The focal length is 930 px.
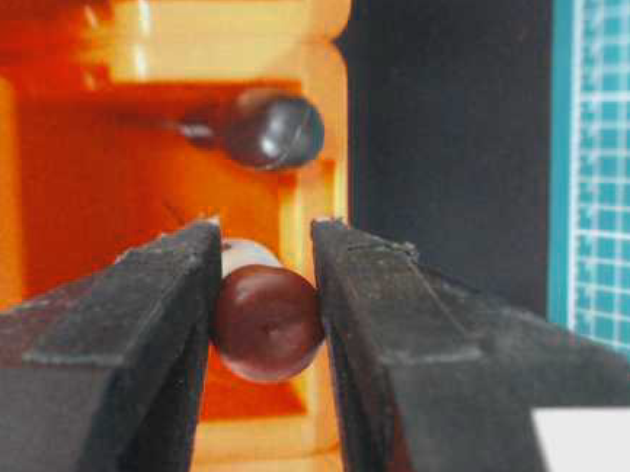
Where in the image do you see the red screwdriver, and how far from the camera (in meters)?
(268, 323), 0.145 meters

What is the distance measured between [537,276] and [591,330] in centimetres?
3.1

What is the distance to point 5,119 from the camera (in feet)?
0.673

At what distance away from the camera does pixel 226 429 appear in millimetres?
236

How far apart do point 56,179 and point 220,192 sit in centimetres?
7.0

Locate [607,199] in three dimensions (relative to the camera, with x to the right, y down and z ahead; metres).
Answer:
(0.108, -0.013, 0.344)

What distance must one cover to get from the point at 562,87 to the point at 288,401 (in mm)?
177

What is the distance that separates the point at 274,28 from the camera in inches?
8.83

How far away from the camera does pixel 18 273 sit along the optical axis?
212 mm

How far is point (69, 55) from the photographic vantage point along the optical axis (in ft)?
0.804

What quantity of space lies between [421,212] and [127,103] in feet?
0.496

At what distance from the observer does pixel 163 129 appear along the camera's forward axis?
13.26 inches

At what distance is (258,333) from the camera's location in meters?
0.145

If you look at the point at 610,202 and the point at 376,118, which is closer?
the point at 610,202

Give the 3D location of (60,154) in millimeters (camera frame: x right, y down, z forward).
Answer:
(-96, -31, 344)

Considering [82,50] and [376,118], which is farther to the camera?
[376,118]

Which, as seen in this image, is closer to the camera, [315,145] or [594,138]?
[315,145]

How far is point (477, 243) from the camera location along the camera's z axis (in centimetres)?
39.5
